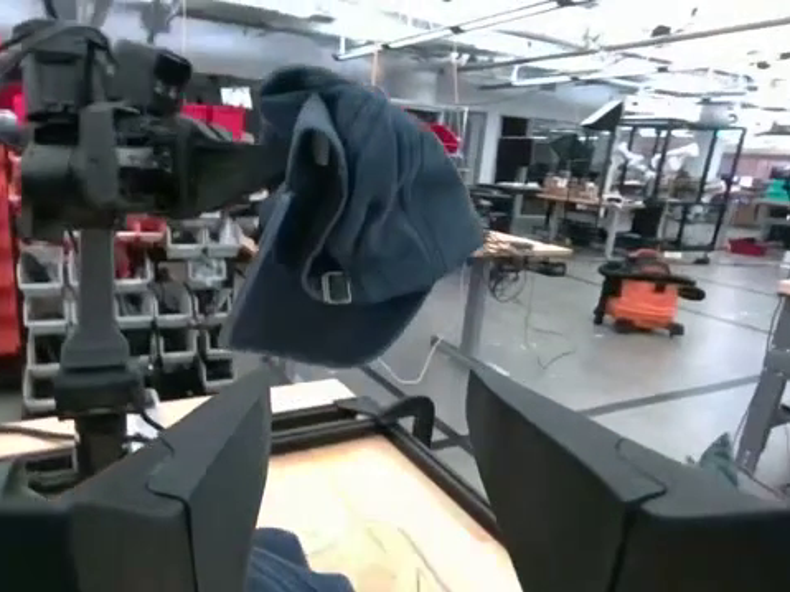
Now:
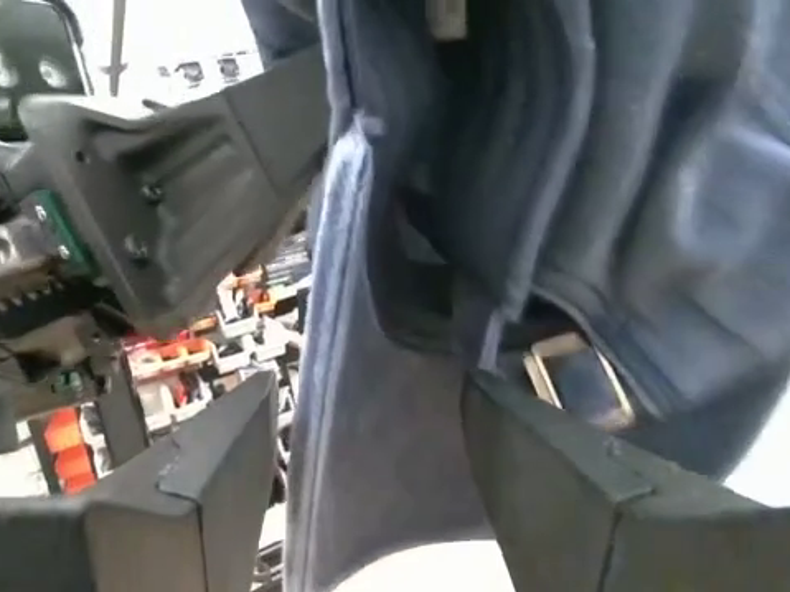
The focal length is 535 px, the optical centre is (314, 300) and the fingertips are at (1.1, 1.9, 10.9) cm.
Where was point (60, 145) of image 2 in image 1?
[185, 136]
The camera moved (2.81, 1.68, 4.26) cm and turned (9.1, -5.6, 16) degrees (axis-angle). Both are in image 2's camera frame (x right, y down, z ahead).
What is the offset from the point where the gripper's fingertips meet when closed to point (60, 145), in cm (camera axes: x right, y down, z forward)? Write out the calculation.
In image 1: (185, 136)
Lens distortion: small
With the camera's turn undone = (185, 136) rotated by (-9.1, 5.6, -16) degrees = (215, 259)
Disparity in x = 215 - 60 = 155 px
Pixels from centre = 215 - 314 = -99 px
Depth = (focal length * move right - pixels from centre * move ahead) / disparity = (535 * 2.81 - (-99) * 4.26) / 155 = (1503.35 - (-421.74)) / 155 = 1925.09 / 155 = 12.4 cm
Right of the camera = (x - centre x) * depth / focal length = (60 - 314) * 12.4 / 535 = -5.9 cm
Down from the camera = (y - centre y) * depth / focal length = (145 - 300) * 12.4 / 535 = -3.6 cm
From the fingertips = (right, down, depth) - fingertips = (-5.9, -3.6, 12.4) - (1.1, 1.9, 10.9) = (-7.0, -5.5, 1.5) cm
Between the fingers? no
